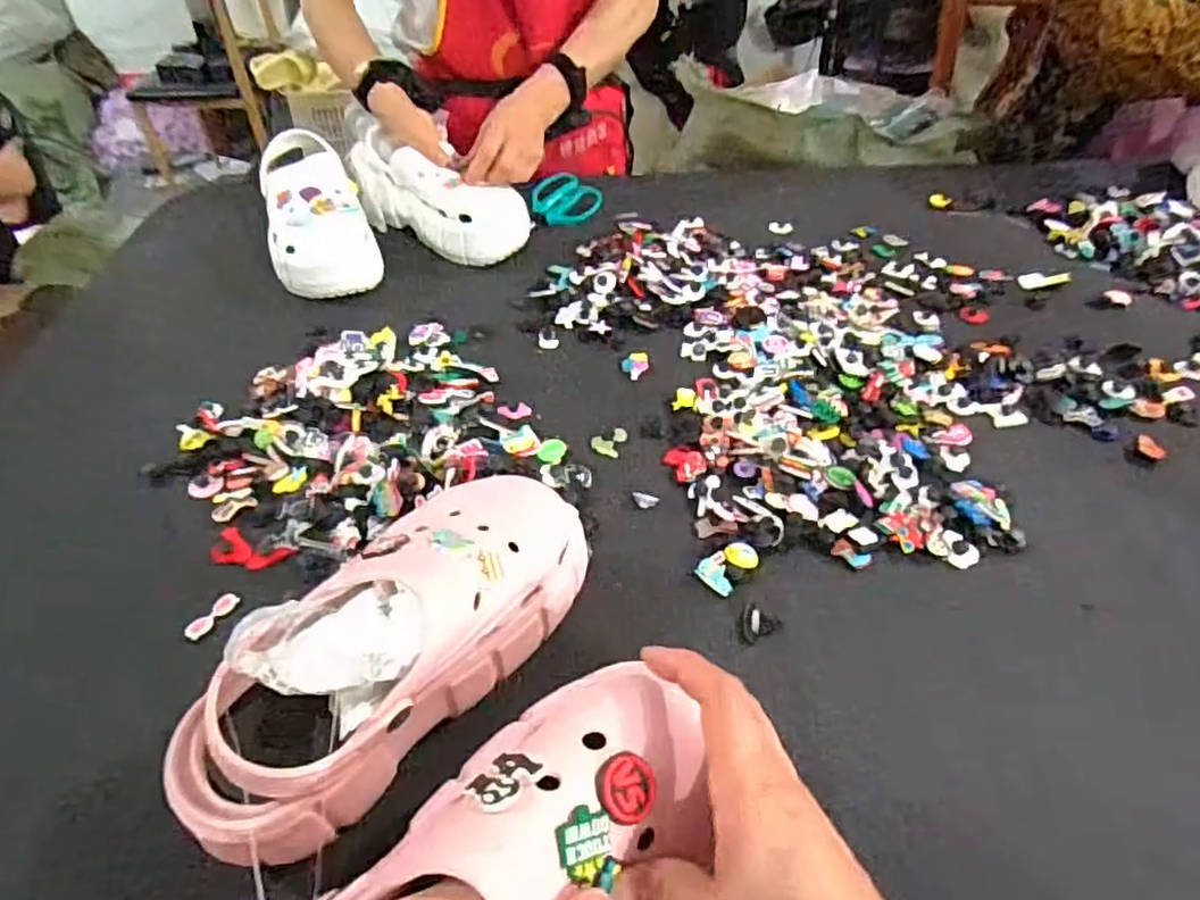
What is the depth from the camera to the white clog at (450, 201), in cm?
87.7
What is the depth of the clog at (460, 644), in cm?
42.0
